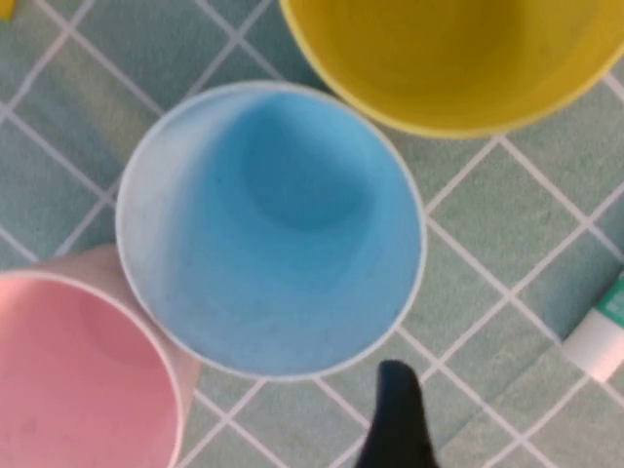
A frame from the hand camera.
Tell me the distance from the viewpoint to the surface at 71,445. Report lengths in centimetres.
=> ~20.6 cm.
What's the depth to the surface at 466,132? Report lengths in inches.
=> ~4.8 in.
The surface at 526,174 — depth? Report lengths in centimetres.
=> ~23.6 cm.
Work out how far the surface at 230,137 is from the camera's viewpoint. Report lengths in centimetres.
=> ~21.6 cm.
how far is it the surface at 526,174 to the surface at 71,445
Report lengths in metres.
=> ~0.198 m.
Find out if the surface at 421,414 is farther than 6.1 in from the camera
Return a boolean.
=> False
